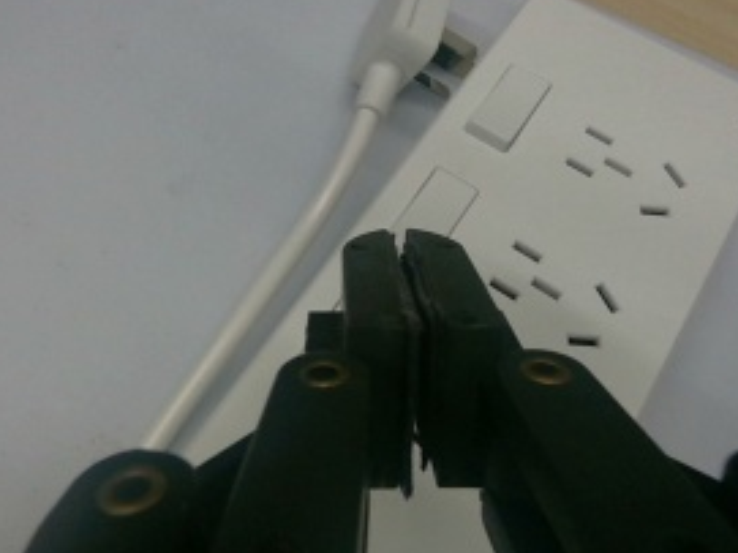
Sliding the camera sideways to centre the white rectangular plastic power strip near 581,170, which way should it move, right or left?
[A] left
[B] right
B
Suppose the switch near 496,123 moved straight down the image without any sideways drift. Would it end up in the left half of the frame?
[A] yes
[B] no
B
